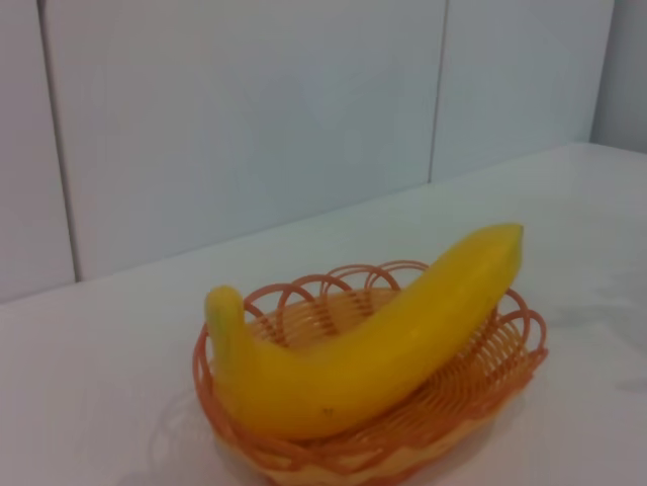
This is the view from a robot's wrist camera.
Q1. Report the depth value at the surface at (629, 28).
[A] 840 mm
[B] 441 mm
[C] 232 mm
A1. A

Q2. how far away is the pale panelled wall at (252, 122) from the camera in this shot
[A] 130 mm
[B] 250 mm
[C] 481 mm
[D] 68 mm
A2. C

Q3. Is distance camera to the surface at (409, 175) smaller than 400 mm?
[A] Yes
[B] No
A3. B

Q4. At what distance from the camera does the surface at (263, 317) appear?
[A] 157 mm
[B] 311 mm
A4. B

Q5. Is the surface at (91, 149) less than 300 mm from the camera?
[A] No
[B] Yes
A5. A

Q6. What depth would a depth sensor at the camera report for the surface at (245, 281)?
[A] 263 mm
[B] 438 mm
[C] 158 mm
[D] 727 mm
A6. B

